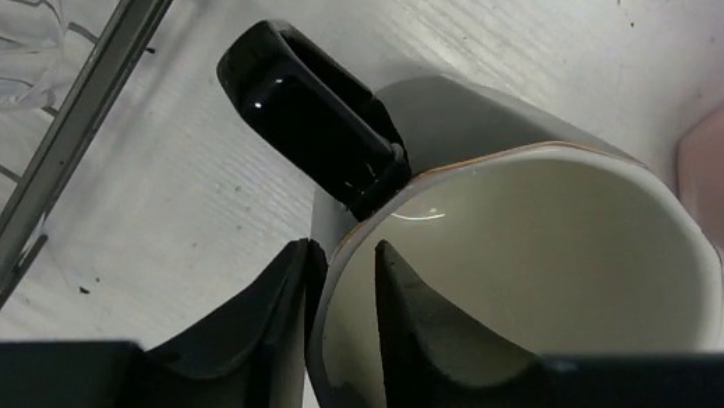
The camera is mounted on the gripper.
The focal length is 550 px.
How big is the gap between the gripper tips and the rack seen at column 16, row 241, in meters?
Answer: 0.076 metres
